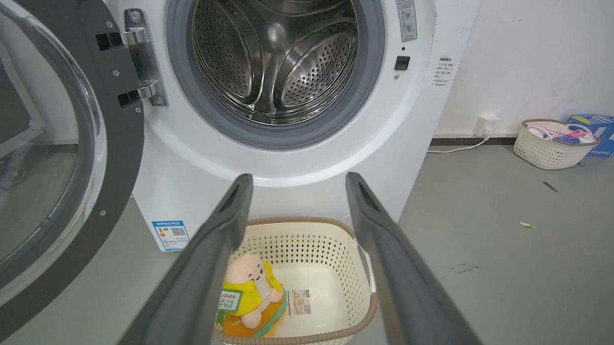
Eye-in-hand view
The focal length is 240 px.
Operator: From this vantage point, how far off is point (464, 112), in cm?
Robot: About 103.0 centimeters
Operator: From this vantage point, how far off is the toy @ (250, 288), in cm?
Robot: About 41.4 centimeters
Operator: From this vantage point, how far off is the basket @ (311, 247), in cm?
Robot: About 56.5 centimeters
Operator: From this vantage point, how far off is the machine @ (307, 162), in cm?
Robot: About 48.3 centimeters
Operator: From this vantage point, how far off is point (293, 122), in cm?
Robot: About 45.3 centimeters
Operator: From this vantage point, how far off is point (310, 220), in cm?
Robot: About 53.0 centimeters
